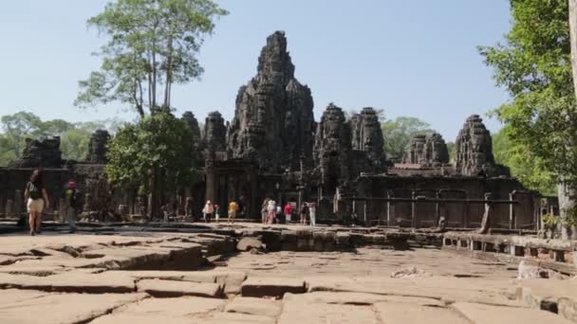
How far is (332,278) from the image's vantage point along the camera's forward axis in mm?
5191

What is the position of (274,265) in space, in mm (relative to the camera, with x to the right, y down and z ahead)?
(-247, 1862, 9719)

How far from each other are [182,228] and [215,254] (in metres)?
3.39

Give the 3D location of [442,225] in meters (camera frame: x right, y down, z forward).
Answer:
(6.07, 2.52, 21.36)

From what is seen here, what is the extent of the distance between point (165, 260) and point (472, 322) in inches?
197

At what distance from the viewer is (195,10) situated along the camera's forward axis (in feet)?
91.5

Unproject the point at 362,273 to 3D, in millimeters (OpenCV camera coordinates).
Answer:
(1243, 1884, 9164)

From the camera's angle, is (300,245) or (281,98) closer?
(300,245)

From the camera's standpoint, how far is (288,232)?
15.1 m

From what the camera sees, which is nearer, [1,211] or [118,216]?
[118,216]

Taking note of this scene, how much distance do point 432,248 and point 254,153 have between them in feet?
82.7

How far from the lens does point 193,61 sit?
93.5 ft

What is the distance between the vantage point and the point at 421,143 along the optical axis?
58156mm

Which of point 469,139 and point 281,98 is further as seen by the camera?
point 281,98

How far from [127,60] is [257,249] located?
17474 millimetres

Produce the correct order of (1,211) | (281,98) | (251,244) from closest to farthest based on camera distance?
(251,244), (1,211), (281,98)

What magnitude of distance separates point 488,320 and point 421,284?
5.19 feet

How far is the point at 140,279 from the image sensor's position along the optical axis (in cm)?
445

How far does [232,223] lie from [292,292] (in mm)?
17510

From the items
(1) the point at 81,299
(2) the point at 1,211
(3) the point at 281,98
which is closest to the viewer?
(1) the point at 81,299

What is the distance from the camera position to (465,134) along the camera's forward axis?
45438mm

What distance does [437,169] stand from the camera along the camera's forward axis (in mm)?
47312

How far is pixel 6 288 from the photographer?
3963mm
